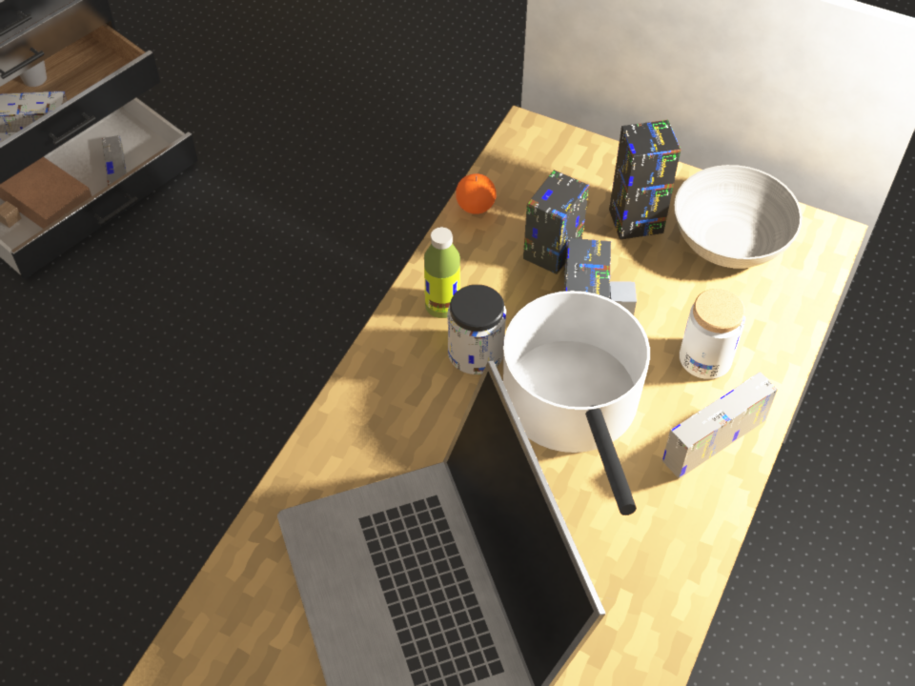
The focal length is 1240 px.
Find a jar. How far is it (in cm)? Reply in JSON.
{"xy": [476, 328], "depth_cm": 172.2}
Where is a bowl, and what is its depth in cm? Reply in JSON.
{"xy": [737, 215], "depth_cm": 198.9}
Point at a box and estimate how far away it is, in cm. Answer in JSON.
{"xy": [554, 220], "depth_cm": 183.4}
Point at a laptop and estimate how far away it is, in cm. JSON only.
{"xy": [446, 566], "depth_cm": 161.8}
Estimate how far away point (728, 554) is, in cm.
164.4
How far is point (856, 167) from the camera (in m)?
1.992
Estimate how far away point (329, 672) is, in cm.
153.5
